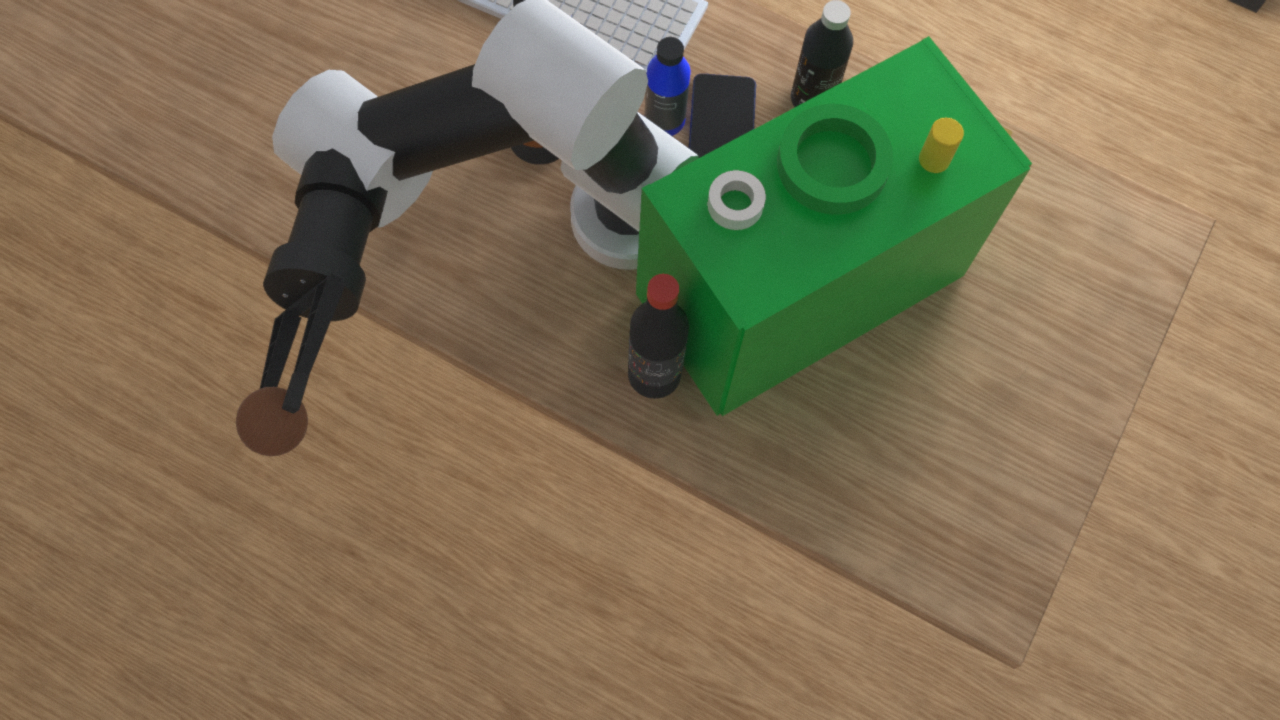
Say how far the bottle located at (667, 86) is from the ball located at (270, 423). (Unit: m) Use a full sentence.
The distance of the bottle located at (667, 86) from the ball located at (270, 423) is about 0.64 m.
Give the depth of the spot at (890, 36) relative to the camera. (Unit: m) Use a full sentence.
In camera coordinates, the spot at (890, 36) has a depth of 2.46 m.
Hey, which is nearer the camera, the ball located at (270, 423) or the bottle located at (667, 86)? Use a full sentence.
Of the bottle located at (667, 86) and the ball located at (270, 423), the one nearer the lens is the ball.
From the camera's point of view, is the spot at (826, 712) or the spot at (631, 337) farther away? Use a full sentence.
When the spot at (631, 337) and the spot at (826, 712) are compared by camera distance, the farther is the spot at (826, 712).
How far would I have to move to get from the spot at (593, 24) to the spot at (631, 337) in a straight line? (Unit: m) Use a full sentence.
The segment joining the spot at (593, 24) and the spot at (631, 337) has a length of 0.48 m.
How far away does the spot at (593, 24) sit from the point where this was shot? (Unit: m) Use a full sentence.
The image puts the spot at (593, 24) at a depth of 1.57 m.
